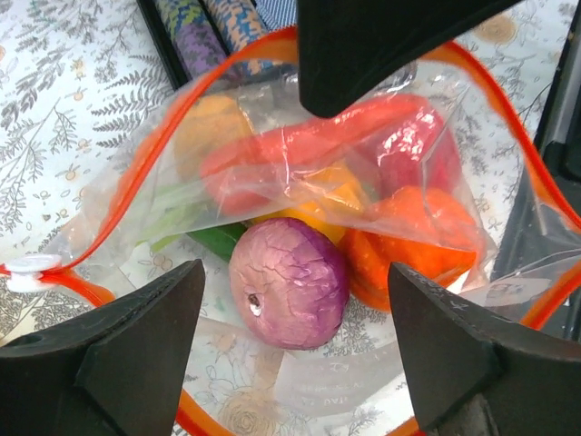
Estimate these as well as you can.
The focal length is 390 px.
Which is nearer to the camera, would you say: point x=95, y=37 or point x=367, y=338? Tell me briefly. That's point x=367, y=338.
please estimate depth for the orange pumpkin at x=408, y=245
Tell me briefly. The depth is 19.7 cm.
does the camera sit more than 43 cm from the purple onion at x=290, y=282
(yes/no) no
